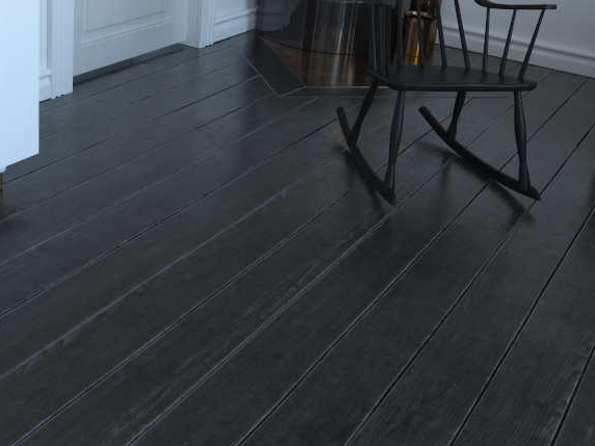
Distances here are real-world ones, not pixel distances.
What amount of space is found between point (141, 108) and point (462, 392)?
1908mm

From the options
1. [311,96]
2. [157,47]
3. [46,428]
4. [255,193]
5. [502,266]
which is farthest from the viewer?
[157,47]

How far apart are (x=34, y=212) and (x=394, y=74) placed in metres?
1.24

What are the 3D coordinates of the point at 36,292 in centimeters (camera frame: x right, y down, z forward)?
(-64, 17, 226)

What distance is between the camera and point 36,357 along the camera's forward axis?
203 cm

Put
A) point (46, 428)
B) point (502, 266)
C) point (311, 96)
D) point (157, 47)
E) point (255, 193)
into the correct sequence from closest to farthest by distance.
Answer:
point (46, 428) → point (502, 266) → point (255, 193) → point (311, 96) → point (157, 47)

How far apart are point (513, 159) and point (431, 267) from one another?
1006 millimetres

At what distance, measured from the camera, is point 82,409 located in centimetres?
189

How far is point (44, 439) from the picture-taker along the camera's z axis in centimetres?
180

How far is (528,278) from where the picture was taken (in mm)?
2613

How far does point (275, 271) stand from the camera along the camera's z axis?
2484 mm

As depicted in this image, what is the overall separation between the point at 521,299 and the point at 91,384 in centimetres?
117

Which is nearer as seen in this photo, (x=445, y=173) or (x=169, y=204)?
(x=169, y=204)

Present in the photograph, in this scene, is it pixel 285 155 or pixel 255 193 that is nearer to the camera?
pixel 255 193

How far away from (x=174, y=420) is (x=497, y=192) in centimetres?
163

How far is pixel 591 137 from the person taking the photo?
3767mm

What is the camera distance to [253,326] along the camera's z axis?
87.9 inches

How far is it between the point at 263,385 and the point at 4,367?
22.1 inches

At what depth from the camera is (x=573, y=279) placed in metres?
2.63

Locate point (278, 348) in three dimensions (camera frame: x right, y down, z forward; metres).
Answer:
(-0.05, 0.29, 2.16)

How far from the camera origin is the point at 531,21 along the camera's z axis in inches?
183

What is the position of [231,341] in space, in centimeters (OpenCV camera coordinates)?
(-16, 27, 217)

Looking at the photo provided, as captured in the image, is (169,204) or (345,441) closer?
(345,441)
